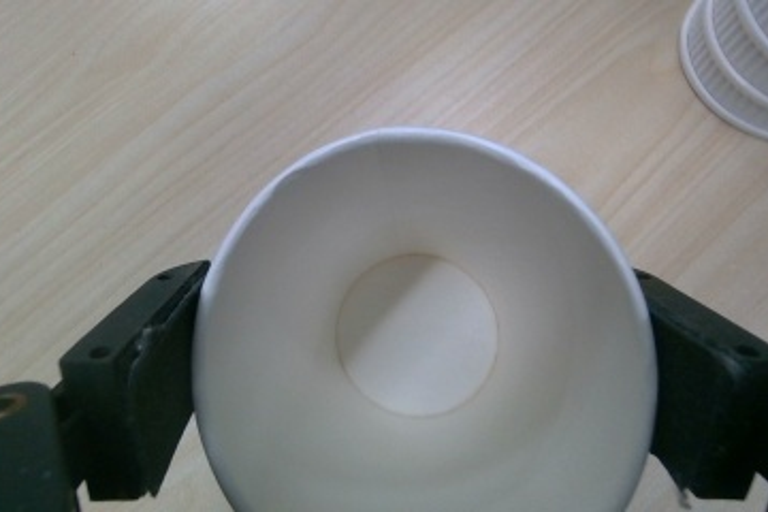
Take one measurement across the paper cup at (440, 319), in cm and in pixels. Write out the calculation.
Actual size: about 7.3 cm
Endpoints: (199, 319), (647, 319)
Size in the image = 647 - 199 = 448 px
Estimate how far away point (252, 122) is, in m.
0.20
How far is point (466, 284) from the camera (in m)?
0.12
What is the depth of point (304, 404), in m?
0.10
